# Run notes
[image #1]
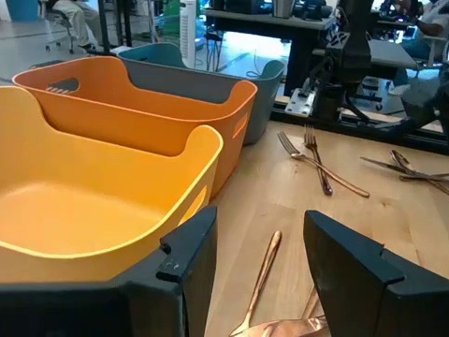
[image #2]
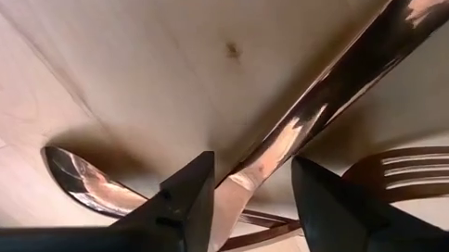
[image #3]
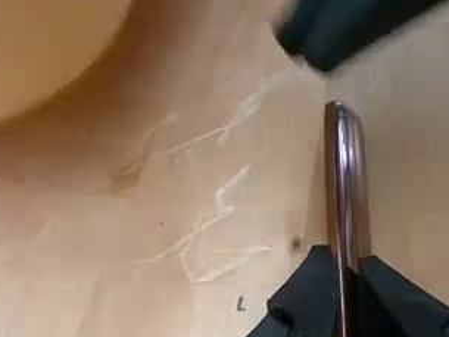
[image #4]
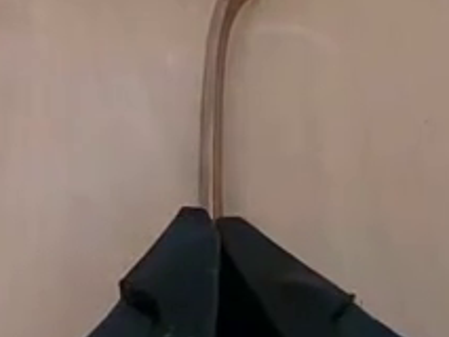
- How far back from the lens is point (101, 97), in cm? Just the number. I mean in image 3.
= 13
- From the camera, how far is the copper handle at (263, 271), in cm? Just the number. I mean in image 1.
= 29
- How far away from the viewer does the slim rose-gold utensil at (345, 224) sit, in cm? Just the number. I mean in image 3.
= 10
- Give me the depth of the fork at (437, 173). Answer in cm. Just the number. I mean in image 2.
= 9
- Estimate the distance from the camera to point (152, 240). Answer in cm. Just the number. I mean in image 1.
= 17
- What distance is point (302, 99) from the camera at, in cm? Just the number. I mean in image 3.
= 12
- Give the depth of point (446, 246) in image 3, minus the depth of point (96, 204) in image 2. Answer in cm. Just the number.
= -3
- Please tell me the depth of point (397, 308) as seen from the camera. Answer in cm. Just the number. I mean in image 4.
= 13
